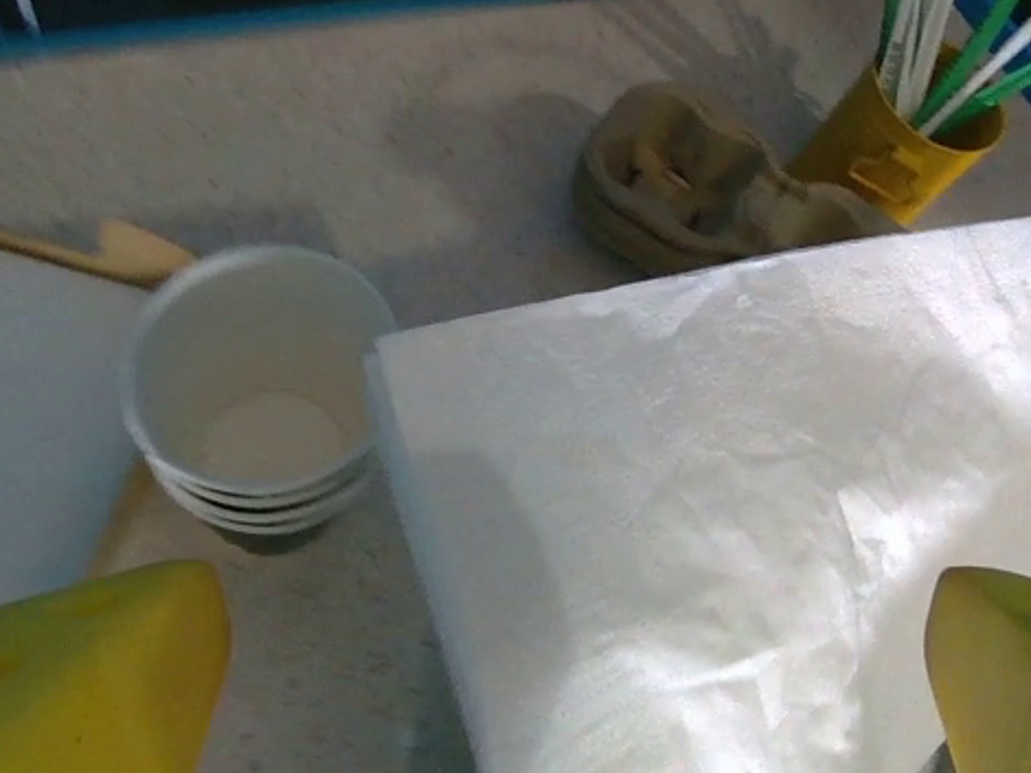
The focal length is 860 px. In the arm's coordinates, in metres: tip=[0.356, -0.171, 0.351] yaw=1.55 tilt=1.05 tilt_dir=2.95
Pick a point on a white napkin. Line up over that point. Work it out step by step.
White napkin: at (689, 497)
Going straight down, the gripper lands at: (492, 670)
Gap right in the picture ≈ 0.033 m
Gap up in the picture ≈ 0.030 m
Picture right, in the arm's axes = (cos(yaw), sin(yaw)) = (cos(1.55), sin(1.55)) = (0.021, 1.000)
Picture up, in the arm's axes = (-sin(yaw), cos(yaw)) = (-1.000, 0.021)
Move = gap right × picture right + gap up × picture up = 0.033 × (0.021, 1.000) + 0.030 × (-1.000, 0.021) = (-0.029, 0.034) m
Target = tip + move = (0.356, -0.171) + (-0.029, 0.034) = (0.327, -0.137) m
Distance to move = √((-0.029)² + 0.034²) = 0.045 m
Already lined up (within 0.02 m)? 0.045 ≥ 0.02, so no
